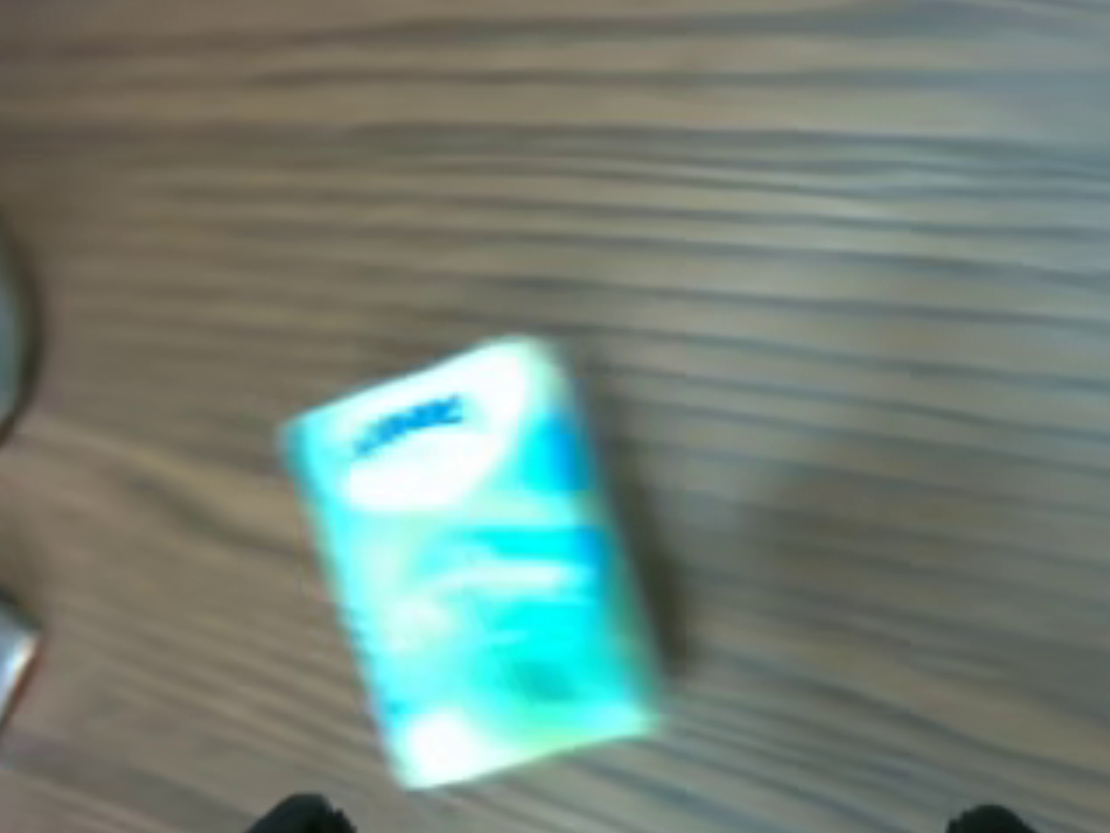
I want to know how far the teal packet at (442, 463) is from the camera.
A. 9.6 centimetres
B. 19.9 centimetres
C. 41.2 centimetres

B. 19.9 centimetres

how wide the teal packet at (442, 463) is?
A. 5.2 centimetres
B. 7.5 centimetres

A. 5.2 centimetres

